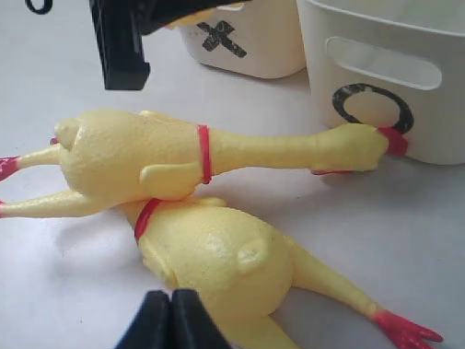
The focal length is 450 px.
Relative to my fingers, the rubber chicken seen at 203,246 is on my right.
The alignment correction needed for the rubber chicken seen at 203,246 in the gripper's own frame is 26 mm to the right and 67 mm down.
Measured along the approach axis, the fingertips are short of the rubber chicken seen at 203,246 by 184 mm.
